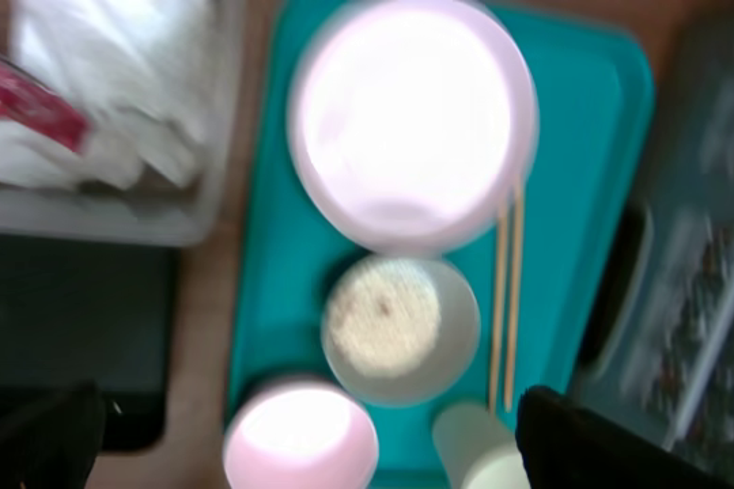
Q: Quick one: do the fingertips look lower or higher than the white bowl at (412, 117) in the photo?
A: lower
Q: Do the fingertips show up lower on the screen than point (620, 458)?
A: no
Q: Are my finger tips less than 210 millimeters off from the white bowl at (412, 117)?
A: no
